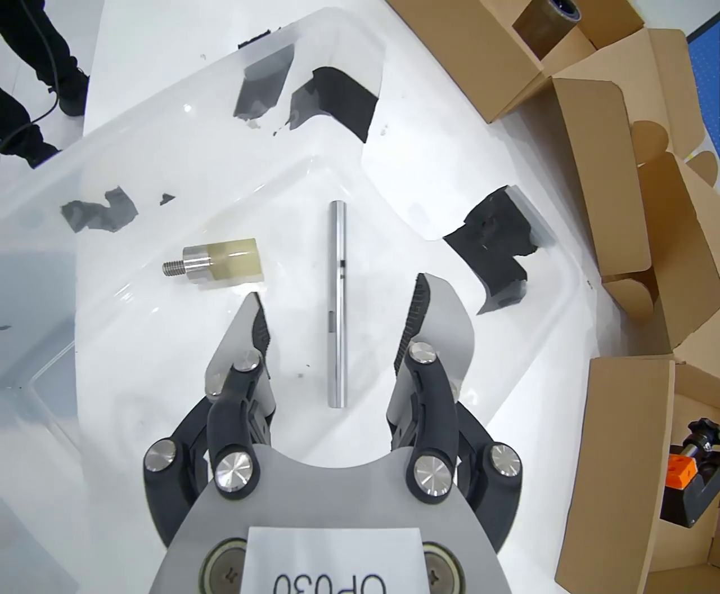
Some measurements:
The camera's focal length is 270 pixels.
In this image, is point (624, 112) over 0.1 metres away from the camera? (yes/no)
yes
